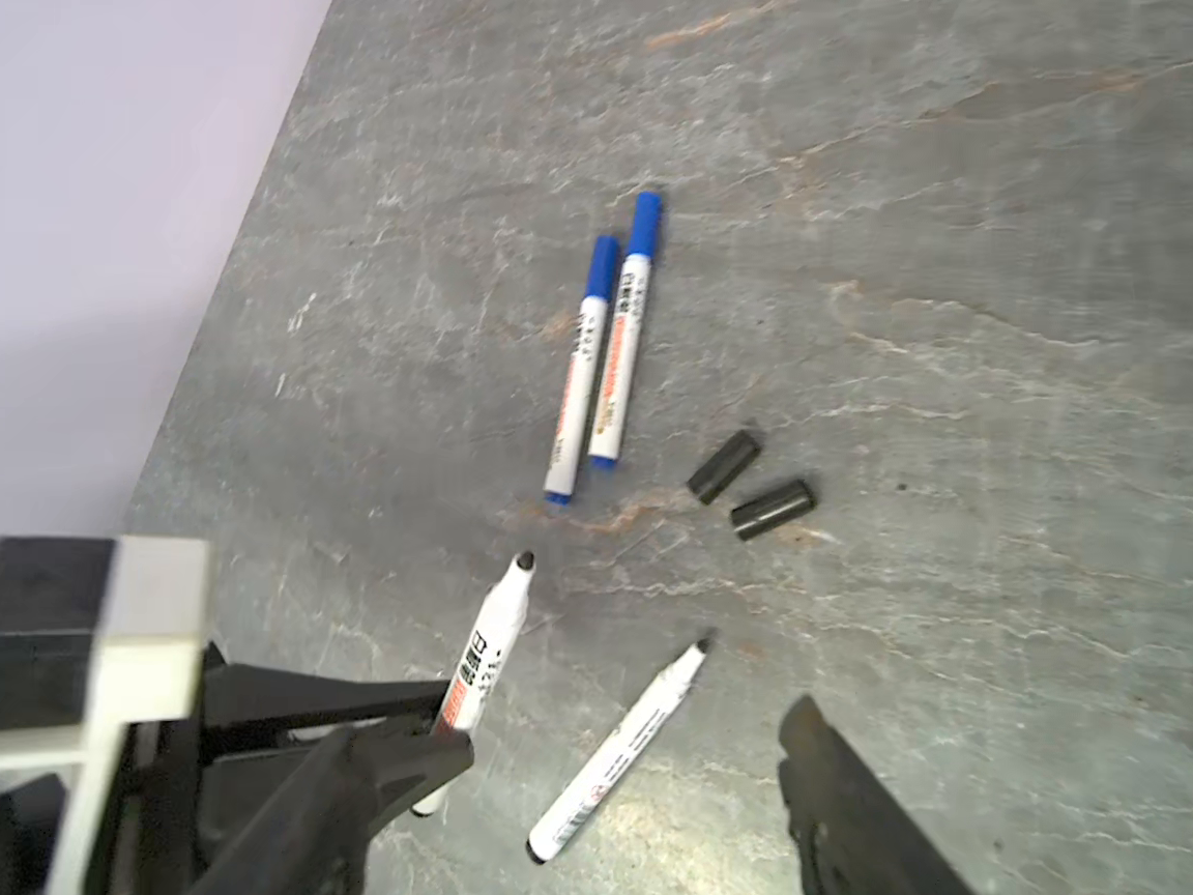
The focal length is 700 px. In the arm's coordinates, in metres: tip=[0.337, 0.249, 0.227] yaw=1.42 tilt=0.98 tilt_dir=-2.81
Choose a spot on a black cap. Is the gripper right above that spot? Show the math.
Black cap: pixel (717, 473)
Spot straight below the gripper: (898, 683)
Offset right in the image: about -0.060 m
Offset up in the image: about 0.080 m
Image right, in the arm's axes = (cos(yaw), sin(yaw)) = (cos(1.42), sin(1.42)) = (0.150, 0.989)
Image up, in the arm's axes = (-sin(yaw), cos(yaw)) = (-0.989, 0.150)
Move = offset right * image right + offset up * image up = -0.060 * (0.150, 0.989) + 0.080 * (-0.989, 0.150) = (-0.088, -0.047) m
Target = tip + move = (0.337, 0.249) + (-0.088, -0.047) = (0.249, 0.202) m
Length of the move = sqrt((-0.088)^2 + (-0.047)^2) = 0.100 m
Lined up (within 0.02 m)? 0.100 >= 0.02, so no
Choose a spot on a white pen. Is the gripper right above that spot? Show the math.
White pen: pixel (668, 689)
Spot straight below the gripper: (898, 683)
Offset right in the image: about -0.090 m
Offset up in the image: about -0.004 m
Image right, in the arm's axes = (cos(yaw), sin(yaw)) = (cos(1.42), sin(1.42)) = (0.150, 0.989)
Image up, in the arm's axes = (-sin(yaw), cos(yaw)) = (-0.989, 0.150)
Move = offset right * image right + offset up * image up = -0.090 * (0.150, 0.989) + (-0.004) * (-0.989, 0.150) = (-0.010, -0.090) m
Target = tip + move = (0.337, 0.249) + (-0.010, -0.090) = (0.327, 0.159) m
Length of the move = sqrt((-0.010)^2 + (-0.090)^2) = 0.091 m
Lined up (within 0.02 m)? 0.091 >= 0.02, so no
